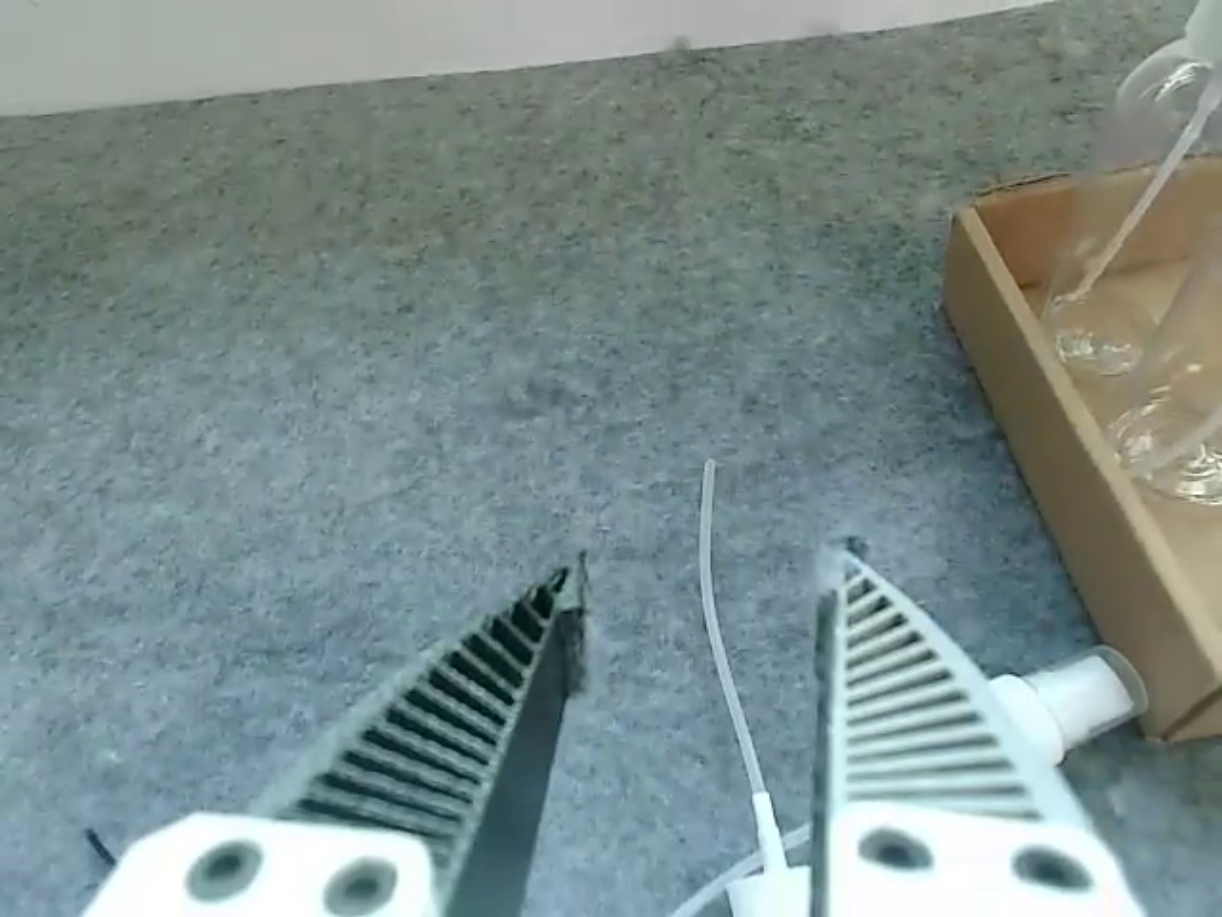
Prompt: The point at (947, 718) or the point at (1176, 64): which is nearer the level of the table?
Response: It's the point at (1176, 64).

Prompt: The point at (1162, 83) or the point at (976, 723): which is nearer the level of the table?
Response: The point at (1162, 83) is lower.

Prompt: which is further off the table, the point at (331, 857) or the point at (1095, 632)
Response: The point at (331, 857) is higher.

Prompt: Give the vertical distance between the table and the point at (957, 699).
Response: It's 5.0 inches up.

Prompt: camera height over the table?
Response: The camera is at 8.8 inches.

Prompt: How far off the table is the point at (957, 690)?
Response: Its height is 5.0 inches.

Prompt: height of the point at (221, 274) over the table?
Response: Its height is 0.0 inches.

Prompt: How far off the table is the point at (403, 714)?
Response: It's 5.2 inches up.

